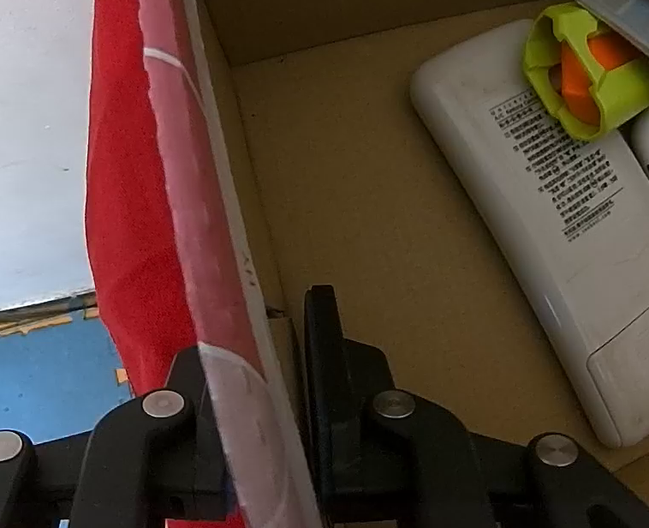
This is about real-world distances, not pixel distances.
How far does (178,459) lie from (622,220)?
0.457 ft

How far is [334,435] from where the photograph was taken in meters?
0.073

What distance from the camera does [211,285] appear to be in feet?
0.210

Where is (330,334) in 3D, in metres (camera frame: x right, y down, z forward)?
(0.001, 0.012, 0.091)

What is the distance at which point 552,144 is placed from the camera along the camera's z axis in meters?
0.149

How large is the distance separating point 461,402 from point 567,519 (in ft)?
0.333

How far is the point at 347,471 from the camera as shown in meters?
0.069

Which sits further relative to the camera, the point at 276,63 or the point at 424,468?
the point at 276,63

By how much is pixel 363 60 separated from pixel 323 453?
5.60 inches

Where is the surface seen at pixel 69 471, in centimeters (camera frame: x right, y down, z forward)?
(-3.6, 3.3, 6.8)

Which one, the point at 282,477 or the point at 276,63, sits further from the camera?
the point at 276,63

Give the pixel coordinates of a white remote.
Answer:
(570, 226)

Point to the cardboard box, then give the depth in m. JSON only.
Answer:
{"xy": [193, 141], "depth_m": 0.065}

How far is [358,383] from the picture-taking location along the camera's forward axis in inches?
3.29

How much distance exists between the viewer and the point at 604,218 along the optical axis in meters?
0.145

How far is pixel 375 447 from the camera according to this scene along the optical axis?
0.074 meters

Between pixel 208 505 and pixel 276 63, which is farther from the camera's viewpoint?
pixel 276 63

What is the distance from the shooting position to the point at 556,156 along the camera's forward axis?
0.148 metres

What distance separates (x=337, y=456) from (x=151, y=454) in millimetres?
26
